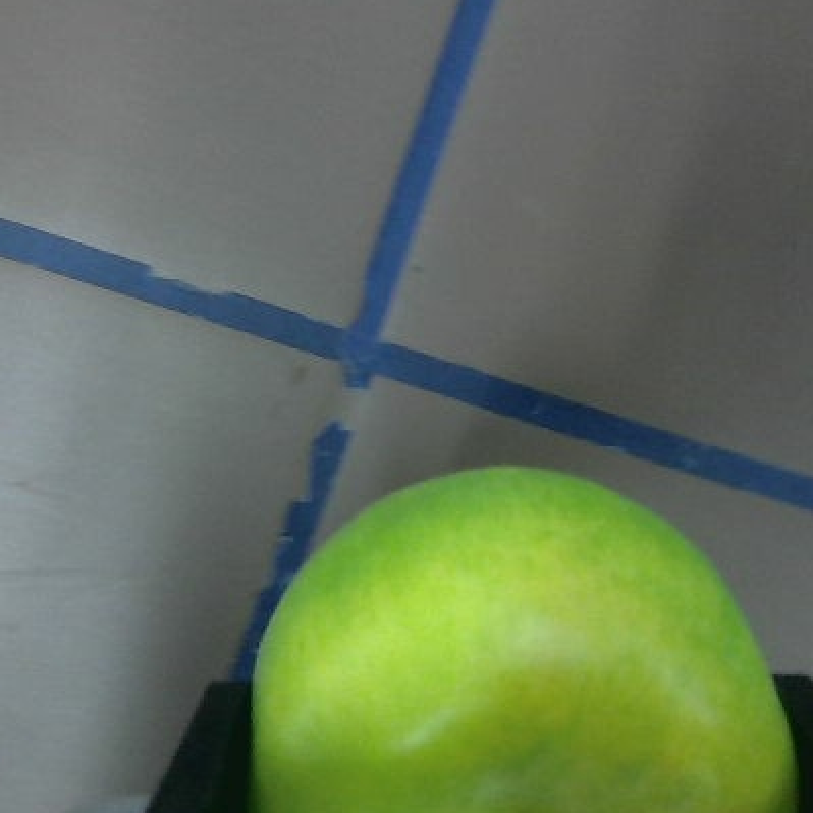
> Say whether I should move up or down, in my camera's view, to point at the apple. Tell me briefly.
Up, in the camera frame.
